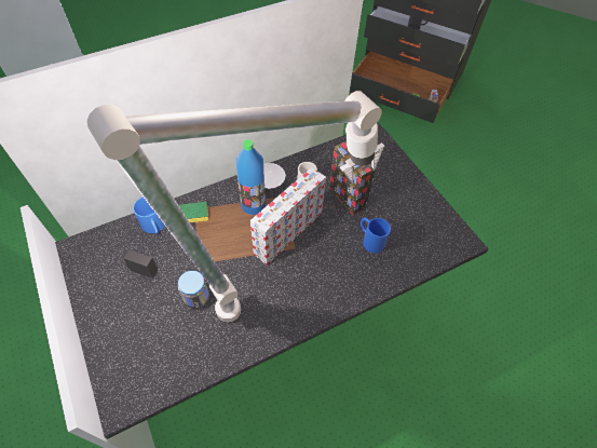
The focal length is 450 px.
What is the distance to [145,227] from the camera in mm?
1507

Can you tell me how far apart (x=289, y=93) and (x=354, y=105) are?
0.97 metres

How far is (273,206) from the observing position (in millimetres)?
1363

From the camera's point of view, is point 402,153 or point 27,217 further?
point 402,153

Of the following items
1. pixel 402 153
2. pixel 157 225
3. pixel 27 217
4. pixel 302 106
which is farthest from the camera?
pixel 402 153

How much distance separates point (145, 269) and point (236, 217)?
35.8cm

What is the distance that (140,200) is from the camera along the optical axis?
1501mm

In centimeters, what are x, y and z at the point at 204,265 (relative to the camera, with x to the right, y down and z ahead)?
(-22.2, 9.7, 106.5)

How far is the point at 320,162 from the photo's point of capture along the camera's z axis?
1733 millimetres

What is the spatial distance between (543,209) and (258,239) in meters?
1.81

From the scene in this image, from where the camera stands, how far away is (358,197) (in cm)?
151.8

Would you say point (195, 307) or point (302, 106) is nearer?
point (302, 106)

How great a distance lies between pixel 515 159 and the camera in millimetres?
2674

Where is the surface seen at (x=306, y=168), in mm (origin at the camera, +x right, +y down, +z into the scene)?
(27, -201, 1657)

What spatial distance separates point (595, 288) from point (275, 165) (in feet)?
5.53

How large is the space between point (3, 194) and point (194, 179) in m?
1.24

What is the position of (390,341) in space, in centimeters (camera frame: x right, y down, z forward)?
(40.9, 52.5, 204.0)

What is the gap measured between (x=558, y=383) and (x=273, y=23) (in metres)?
1.86

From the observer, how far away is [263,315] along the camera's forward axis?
1.38m

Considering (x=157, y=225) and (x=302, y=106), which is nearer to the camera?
(x=302, y=106)

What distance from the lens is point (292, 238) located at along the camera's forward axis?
1512 mm

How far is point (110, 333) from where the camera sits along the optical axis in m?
1.34

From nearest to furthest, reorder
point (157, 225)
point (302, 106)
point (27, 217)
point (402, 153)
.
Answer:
point (302, 106), point (27, 217), point (157, 225), point (402, 153)
